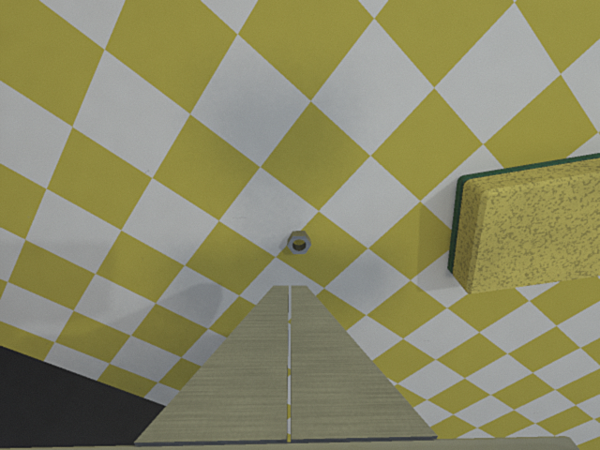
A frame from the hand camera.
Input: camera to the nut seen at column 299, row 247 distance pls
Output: Approx. 171 millimeters
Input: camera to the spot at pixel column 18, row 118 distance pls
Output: Approx. 135 millimeters
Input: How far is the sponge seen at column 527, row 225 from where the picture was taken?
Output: Approx. 141 millimeters
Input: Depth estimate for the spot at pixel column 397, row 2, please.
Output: Approx. 116 millimeters
